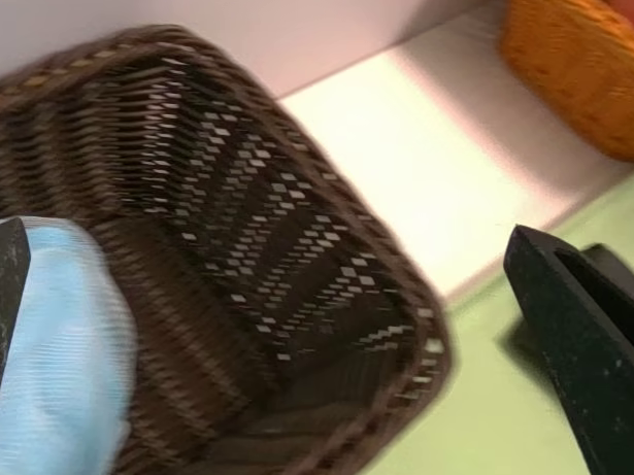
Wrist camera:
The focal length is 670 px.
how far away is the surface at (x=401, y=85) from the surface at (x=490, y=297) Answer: 0.164 m
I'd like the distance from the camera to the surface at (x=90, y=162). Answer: 0.318 m
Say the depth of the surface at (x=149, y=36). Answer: 0.292 m
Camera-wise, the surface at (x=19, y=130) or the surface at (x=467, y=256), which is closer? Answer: The surface at (x=19, y=130)
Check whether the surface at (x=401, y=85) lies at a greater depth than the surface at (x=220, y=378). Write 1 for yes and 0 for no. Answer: 1
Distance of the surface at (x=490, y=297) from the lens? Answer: 0.393 m
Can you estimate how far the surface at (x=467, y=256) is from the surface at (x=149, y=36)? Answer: 0.223 m
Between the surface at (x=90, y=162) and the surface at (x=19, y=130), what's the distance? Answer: 0.049 m
